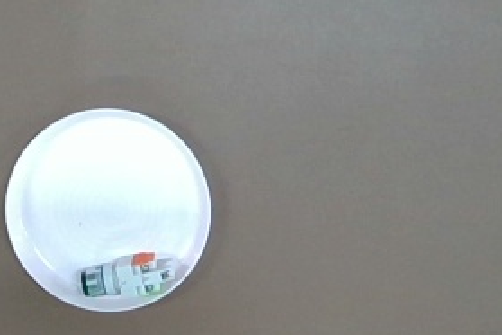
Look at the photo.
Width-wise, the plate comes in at 18.4 cm.
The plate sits 63.7 cm from the camera.
